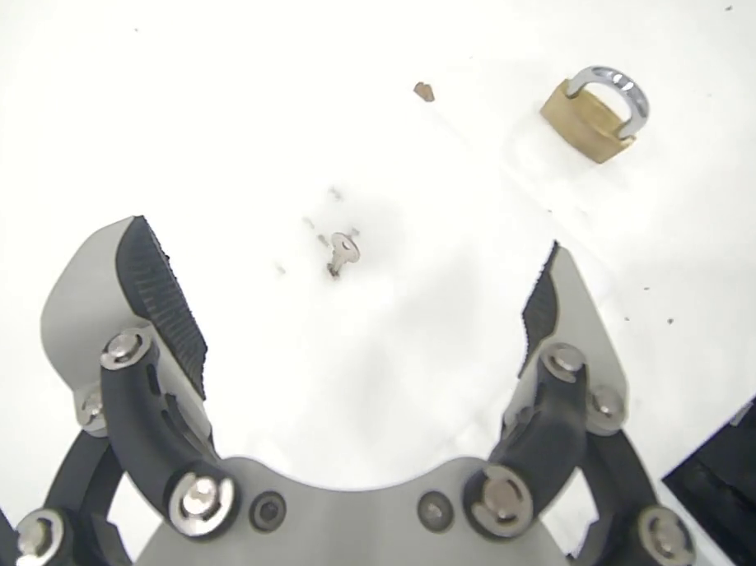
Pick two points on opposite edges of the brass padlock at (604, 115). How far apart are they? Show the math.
Real size ≈ 4.3 cm
Edges: (569, 80), (632, 143)
Size in pixels = √((632 - 569)² + (143 - 80)²) = 89 px
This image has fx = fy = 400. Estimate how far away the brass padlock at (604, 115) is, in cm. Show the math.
Depth = focal length · real size / size in pixels = 400 · 4.3 / 89 = 19.3 cm
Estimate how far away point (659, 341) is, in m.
0.202
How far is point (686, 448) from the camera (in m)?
0.195
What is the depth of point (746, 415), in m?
0.483
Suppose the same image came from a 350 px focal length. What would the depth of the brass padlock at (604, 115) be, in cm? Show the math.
Depth = focal length · real size / size in pixels = 350 · 4.3 / 89 = 16.9 cm
